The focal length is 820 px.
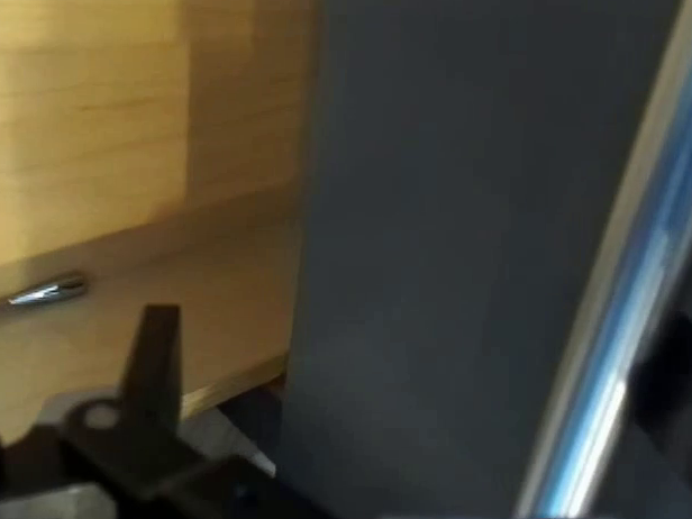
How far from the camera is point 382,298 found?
24.4 centimetres

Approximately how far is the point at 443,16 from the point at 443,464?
0.126m

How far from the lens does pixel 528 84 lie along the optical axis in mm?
183

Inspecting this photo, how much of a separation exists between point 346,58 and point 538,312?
85 mm

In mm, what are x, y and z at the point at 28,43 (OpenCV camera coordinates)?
(-116, -79, 288)

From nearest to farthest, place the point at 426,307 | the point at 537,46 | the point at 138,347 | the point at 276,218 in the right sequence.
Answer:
the point at 138,347, the point at 537,46, the point at 426,307, the point at 276,218

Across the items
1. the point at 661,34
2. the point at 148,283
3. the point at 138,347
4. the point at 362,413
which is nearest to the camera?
the point at 138,347

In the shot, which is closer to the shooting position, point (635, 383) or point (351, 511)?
point (635, 383)

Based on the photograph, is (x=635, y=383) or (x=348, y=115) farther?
(x=348, y=115)

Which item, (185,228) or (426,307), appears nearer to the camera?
(426,307)

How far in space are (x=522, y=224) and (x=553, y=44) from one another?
0.041 m

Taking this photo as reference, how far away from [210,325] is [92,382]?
0.194 feet

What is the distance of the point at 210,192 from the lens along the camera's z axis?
38.3 cm

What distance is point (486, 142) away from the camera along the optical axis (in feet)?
0.645

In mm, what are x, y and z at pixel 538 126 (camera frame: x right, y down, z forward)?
(41, -29, 184)

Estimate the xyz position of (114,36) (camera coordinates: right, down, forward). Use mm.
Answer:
(-90, -87, 311)

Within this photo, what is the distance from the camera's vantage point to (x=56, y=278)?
344 millimetres

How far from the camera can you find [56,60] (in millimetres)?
299

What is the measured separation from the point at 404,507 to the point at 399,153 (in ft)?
0.379

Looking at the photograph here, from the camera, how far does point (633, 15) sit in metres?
0.161

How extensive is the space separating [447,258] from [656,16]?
0.081 meters

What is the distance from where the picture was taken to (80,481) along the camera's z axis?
0.107 metres

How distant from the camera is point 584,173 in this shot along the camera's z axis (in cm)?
17.9
